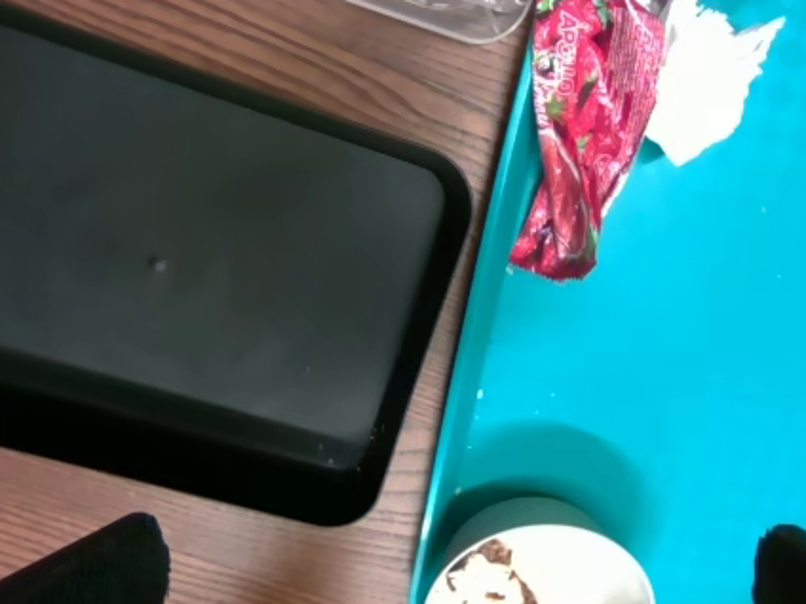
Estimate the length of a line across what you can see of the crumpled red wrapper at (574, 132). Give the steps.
Actual size ≈ 4.6 cm
Edges: (537, 128), (641, 140)
Size in pixels = √((641 − 537)² + (140 − 128)²) = 105 px
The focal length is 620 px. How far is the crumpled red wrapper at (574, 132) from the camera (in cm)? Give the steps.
Distance = focal length × actual size ÷ size in pixels = 620 × 4.6 ÷ 105 = 27.2 cm
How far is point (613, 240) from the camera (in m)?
0.31
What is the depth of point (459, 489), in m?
0.34
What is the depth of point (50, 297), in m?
0.30
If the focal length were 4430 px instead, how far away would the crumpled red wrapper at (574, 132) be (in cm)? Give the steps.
Distance = focal length × actual size ÷ size in pixels = 4430 × 4.6 ÷ 105 = 194.1 cm
